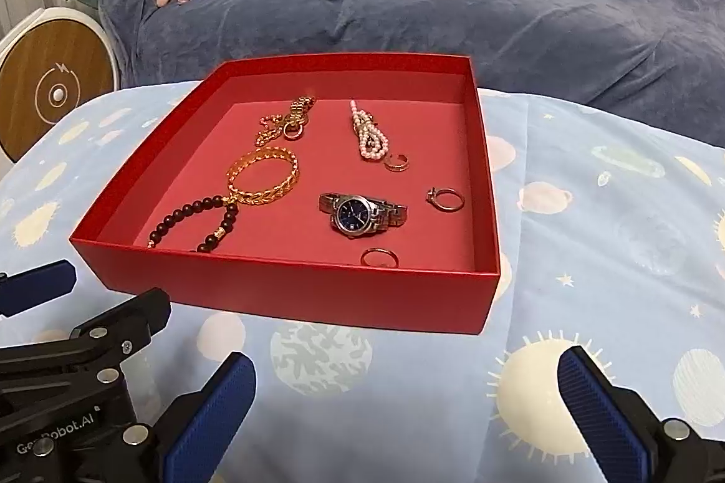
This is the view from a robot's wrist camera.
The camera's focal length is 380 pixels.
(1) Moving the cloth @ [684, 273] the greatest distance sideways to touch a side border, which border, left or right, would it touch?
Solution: Left
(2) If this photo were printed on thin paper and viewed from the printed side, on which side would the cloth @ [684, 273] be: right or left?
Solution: Right
